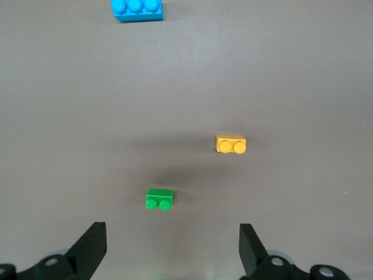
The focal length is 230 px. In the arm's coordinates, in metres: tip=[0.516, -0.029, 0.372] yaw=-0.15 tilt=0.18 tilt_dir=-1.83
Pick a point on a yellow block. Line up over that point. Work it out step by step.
Yellow block: at (231, 144)
Where the gripper would land: (186, 126)
Offset right in the image ~ 0.098 m
Offset up in the image ~ -0.033 m
Image right, in the arm's axes = (cos(yaw), sin(yaw)) = (cos(-0.15), sin(-0.15)) = (0.989, -0.149)
Image up, in the arm's axes = (-sin(yaw), cos(yaw)) = (0.149, 0.989)
Move = offset right * image right + offset up * image up = 0.098 * (0.989, -0.149) + (-0.033) * (0.149, 0.989) = (0.092, -0.047) m
New position = tip + move = (0.516, -0.029) + (0.092, -0.047) = (0.608, -0.076) m
Length of the move = sqrt(0.092**2 + (-0.047)**2) = 0.103 m
Lined up to begin with (within 0.02 m)? 0.103 >= 0.02, so no
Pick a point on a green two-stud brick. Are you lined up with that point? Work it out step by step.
Green two-stud brick: at (158, 200)
Where the gripper would land: (186, 126)
Offset right in the image ~ -0.068 m
Offset up in the image ~ -0.167 m
Image right, in the arm's axes = (cos(yaw), sin(yaw)) = (cos(-0.15), sin(-0.15)) = (0.989, -0.149)
Image up, in the arm's axes = (-sin(yaw), cos(yaw)) = (0.149, 0.989)
Move = offset right * image right + offset up * image up = -0.068 * (0.989, -0.149) + (-0.167) * (0.149, 0.989) = (-0.092, -0.155) m
New position = tip + move = (0.516, -0.029) + (-0.092, -0.155) = (0.424, -0.184) m
Length of the move = sqrt((-0.092)**2 + (-0.155)**2) = 0.180 m
Lined up (within 0.02 m)? 0.180 >= 0.02, so no
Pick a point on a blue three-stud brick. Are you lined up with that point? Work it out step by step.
Blue three-stud brick: at (137, 9)
Where the gripper would land: (186, 126)
Offset right in the image ~ -0.087 m
Offset up in the image ~ 0.237 m
Image right, in the arm's axes = (cos(yaw), sin(yaw)) = (cos(-0.15), sin(-0.15)) = (0.989, -0.149)
Image up, in the arm's axes = (-sin(yaw), cos(yaw)) = (0.149, 0.989)
Move = offset right * image right + offset up * image up = -0.087 * (0.989, -0.149) + 0.237 * (0.149, 0.989) = (-0.051, 0.247) m
New position = tip + move = (0.516, -0.029) + (-0.051, 0.247) = (0.465, 0.218) m
Length of the move = sqrt((-0.051)**2 + 0.247**2) = 0.252 m
Lined up (within 0.02 m)? 0.252 >= 0.02, so no
